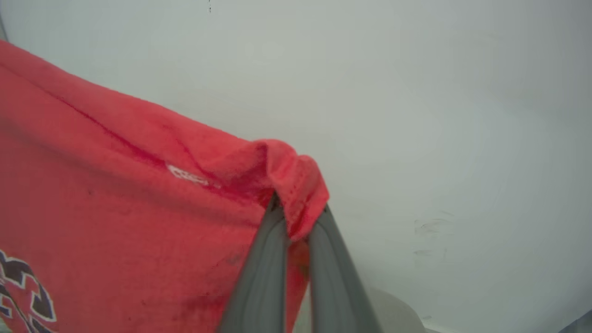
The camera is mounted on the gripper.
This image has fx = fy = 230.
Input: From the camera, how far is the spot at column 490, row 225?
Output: approx. 54.2 centimetres
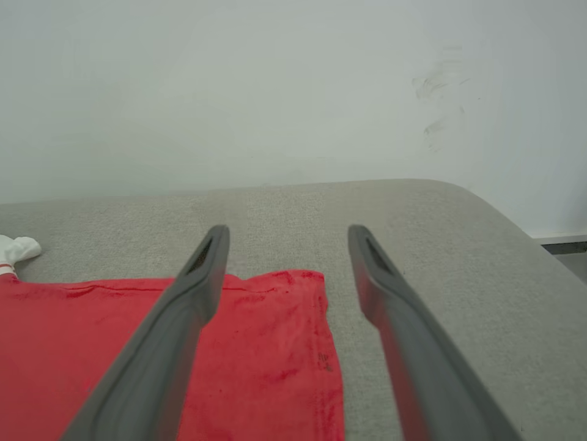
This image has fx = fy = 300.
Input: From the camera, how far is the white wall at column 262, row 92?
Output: approx. 54.9 centimetres
